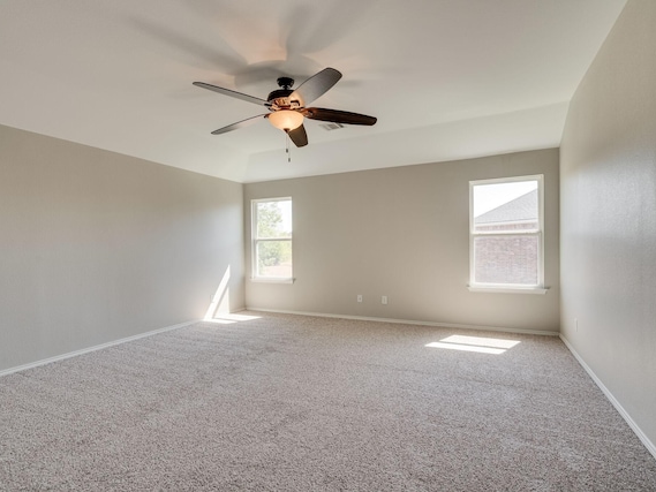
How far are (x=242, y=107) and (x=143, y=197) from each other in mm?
2008

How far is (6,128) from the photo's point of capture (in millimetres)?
3325

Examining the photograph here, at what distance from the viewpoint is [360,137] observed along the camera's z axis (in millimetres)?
4888

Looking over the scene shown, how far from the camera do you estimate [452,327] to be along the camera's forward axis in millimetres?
4913

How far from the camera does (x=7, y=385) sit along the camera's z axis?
3.04m

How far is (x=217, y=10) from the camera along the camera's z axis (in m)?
2.20

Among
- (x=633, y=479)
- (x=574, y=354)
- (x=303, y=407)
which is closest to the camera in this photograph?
(x=633, y=479)

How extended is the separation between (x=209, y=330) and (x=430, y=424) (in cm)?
362

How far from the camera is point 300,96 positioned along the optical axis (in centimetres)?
259

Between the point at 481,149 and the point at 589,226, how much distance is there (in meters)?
1.99

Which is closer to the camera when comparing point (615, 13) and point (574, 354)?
point (615, 13)

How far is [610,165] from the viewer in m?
2.49

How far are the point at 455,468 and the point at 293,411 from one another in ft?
3.77

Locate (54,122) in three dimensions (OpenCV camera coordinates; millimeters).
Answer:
(-2808, -1268, 3544)

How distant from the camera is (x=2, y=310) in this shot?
10.9 feet

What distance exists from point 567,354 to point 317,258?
12.1ft

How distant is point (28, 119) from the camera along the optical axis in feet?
11.1

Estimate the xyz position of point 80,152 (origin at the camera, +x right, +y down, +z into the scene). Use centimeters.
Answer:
(-284, -107, 395)

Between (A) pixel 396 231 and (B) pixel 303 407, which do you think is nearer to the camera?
(B) pixel 303 407

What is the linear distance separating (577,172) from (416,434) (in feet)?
9.87

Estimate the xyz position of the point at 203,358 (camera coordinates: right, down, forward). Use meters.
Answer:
(-1.35, 1.23, 3.73)

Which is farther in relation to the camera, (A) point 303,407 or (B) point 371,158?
(B) point 371,158

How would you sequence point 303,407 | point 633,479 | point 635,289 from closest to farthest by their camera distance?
point 633,479, point 635,289, point 303,407
